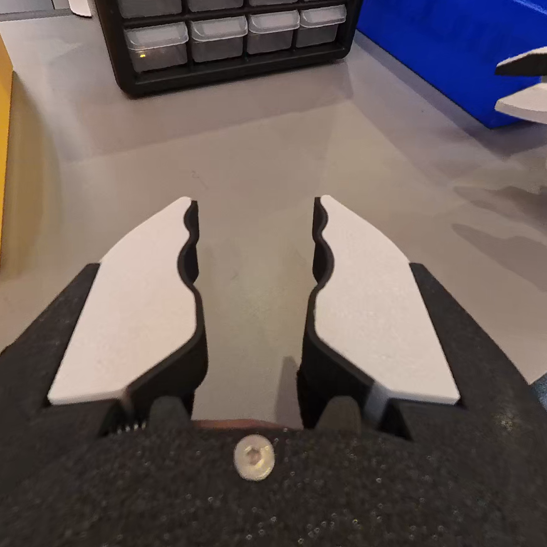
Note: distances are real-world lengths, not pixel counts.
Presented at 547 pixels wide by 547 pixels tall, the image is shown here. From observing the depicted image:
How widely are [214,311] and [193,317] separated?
12.4 cm

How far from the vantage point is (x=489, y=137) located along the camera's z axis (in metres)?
0.320

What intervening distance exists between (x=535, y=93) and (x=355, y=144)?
0.435 ft

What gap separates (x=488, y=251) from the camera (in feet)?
0.804

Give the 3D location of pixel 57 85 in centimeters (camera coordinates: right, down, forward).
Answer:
(-21.6, -18.9, 30.0)

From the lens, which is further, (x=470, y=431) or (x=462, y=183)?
(x=462, y=183)

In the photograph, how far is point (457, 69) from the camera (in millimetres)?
328

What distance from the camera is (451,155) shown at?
0.300m

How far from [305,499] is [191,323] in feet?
0.129

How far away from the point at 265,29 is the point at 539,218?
0.294 m

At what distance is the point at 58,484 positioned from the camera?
50 millimetres

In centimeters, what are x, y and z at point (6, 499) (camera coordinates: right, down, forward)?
(-3.9, 3.2, 5.2)

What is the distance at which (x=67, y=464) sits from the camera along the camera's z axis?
52 millimetres

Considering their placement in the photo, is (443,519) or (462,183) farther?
(462,183)

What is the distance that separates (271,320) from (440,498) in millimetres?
152

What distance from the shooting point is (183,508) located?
4.9cm

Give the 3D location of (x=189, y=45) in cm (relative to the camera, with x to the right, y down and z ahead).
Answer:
(-8.1, -22.0, 28.8)

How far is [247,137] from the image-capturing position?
0.286 metres

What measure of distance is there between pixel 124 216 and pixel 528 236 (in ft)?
0.969

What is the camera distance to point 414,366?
0.070 m
